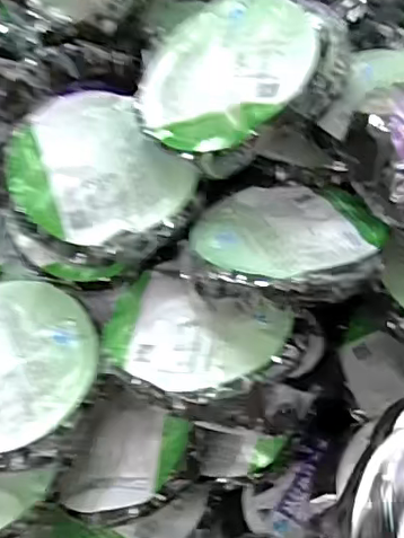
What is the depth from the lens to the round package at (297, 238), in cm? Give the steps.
Edge pixels: (189, 231), (379, 272)
Physical size parallel to the image plane ~ 15.8 cm
Size in pixels = sqrt((379 - 189)**2 + (272 - 231)**2) = 194 px
Focal length ~ 640 px
Distance from the camera = focal length * physical size / size in pixels = 640 * 15.8 / 194 = 52.1 cm
